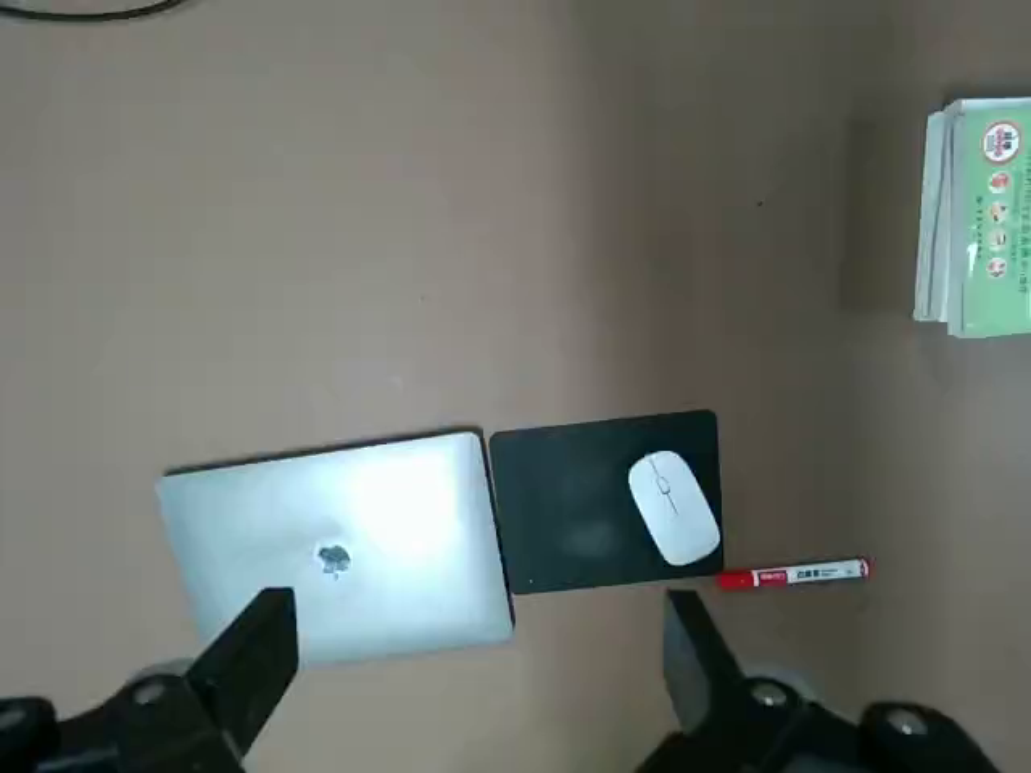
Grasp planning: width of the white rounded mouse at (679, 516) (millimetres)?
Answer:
Approx. 56 mm
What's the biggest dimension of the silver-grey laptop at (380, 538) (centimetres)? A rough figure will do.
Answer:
Approx. 30 cm
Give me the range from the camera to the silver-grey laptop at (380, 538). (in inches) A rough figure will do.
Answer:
Approx. 23 in
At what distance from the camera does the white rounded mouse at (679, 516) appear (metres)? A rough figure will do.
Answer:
Approx. 0.56 m
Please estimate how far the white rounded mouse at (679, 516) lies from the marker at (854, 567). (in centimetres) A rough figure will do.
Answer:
Approx. 19 cm
